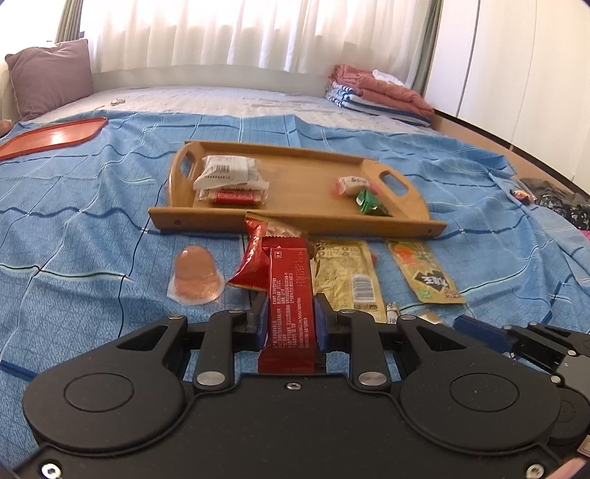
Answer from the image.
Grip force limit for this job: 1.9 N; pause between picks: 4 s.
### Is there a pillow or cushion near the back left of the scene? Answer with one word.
Yes

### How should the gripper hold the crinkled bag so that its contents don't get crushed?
Gently, by its sealed edge

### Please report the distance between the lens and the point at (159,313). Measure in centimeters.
The camera is 17 cm from the point at (159,313).

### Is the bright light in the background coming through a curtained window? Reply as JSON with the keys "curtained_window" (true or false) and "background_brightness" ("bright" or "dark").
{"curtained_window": true, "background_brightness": "bright"}

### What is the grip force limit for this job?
1.9 N

